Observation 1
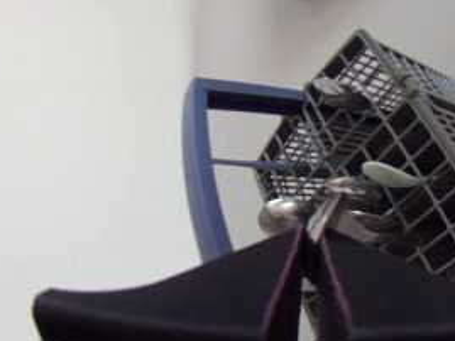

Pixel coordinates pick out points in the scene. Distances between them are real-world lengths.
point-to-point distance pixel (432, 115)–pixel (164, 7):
76.1 centimeters.
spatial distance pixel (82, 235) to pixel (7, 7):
45.7 centimeters.
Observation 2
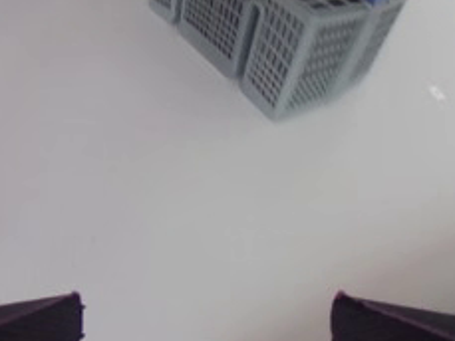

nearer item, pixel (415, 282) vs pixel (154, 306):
Pixel (154, 306).
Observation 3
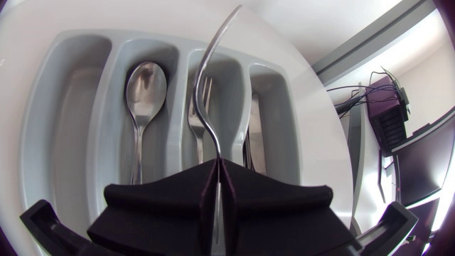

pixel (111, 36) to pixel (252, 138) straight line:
19.7 centimeters.
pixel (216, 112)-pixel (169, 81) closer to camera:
Pixel (169, 81).
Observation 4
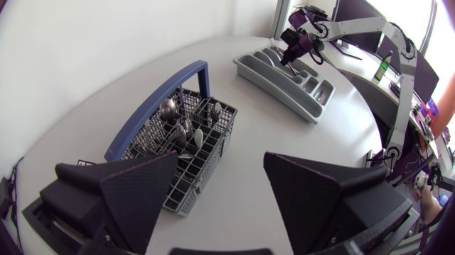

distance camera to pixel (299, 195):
6.7 centimeters.
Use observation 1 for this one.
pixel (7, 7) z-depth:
61.6 centimeters.
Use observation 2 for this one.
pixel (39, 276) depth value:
27.8 centimeters.
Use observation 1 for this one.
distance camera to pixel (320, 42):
43.1 centimeters.
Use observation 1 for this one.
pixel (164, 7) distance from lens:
81.2 centimeters.
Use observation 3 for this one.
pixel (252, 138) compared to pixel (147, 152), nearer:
Pixel (147, 152).
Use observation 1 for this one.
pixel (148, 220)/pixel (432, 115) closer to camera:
Pixel (432, 115).
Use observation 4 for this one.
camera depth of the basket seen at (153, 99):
18.0 centimeters.
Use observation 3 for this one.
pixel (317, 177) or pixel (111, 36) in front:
Pixel (111, 36).
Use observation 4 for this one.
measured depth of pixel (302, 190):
6.6 centimeters.
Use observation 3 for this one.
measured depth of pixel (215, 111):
18.6 centimeters.
